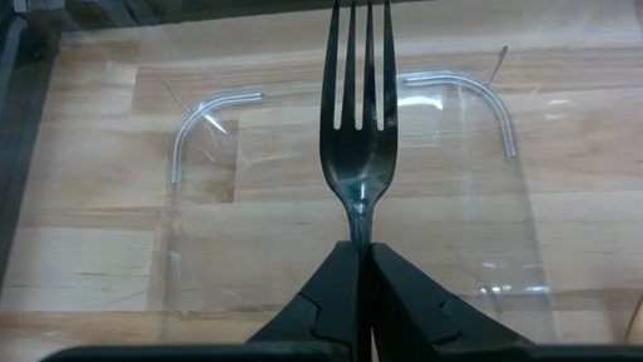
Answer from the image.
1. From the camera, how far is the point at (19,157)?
18.7 cm.
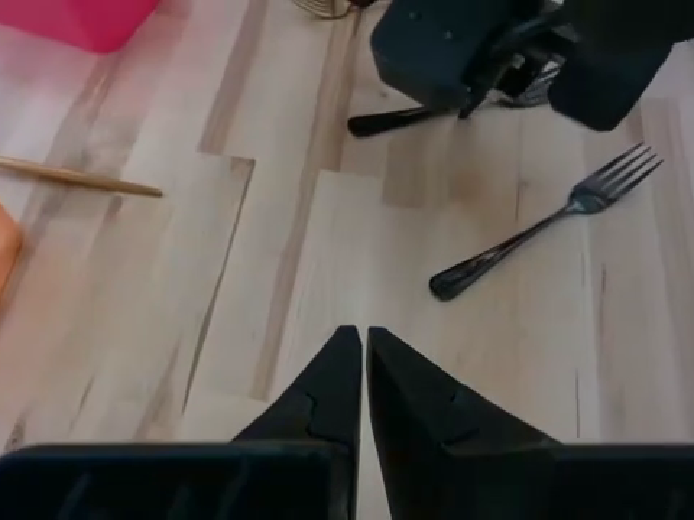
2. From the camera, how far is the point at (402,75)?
22.7 cm.
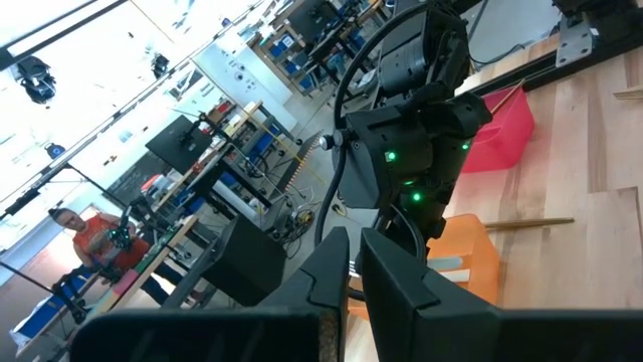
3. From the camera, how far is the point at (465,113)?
27.9 cm.
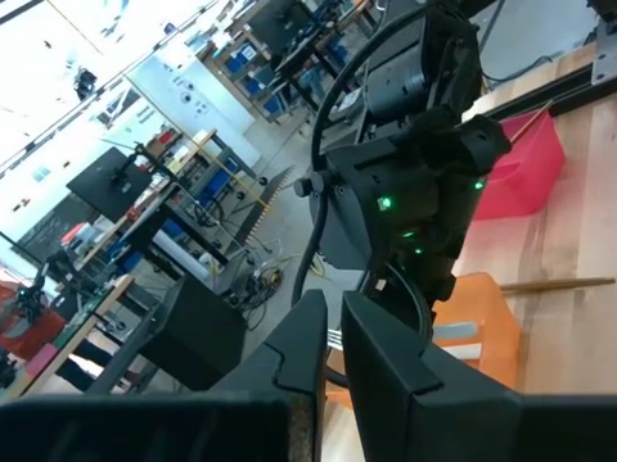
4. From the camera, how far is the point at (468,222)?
30.2 cm.
